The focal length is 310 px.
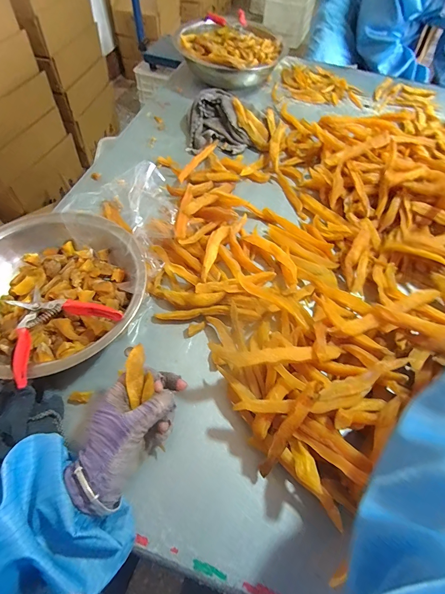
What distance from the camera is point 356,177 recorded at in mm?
564

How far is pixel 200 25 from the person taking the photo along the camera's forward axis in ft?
2.908

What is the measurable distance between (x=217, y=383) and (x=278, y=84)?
83.5cm

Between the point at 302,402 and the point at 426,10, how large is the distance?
4.046 feet

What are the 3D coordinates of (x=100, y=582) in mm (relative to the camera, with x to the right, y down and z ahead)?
(-118, 276, 300)

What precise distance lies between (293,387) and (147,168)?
46.4 cm

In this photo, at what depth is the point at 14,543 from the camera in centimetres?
25.2

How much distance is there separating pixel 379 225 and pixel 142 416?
20.30 inches

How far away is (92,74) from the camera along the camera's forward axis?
163.0 cm

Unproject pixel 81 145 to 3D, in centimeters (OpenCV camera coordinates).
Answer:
(-73.9, -79.2, 162.4)

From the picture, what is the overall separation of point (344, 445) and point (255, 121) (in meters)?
0.674

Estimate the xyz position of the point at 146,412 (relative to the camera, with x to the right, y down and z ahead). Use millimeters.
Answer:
(-81, 123, 329)

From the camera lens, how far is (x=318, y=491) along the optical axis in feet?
1.028

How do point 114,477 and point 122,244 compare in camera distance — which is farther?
point 122,244

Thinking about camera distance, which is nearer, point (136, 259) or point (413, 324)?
point (413, 324)

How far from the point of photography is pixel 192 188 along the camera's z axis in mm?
588

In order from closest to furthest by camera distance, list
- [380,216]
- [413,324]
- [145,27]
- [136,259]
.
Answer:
[413,324]
[136,259]
[380,216]
[145,27]

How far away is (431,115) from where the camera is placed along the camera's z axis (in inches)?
30.87

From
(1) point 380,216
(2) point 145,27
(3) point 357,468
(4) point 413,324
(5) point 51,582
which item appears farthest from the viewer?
(2) point 145,27

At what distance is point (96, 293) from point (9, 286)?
0.455 feet

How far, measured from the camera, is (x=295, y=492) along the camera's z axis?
365mm

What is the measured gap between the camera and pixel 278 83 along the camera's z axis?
857mm
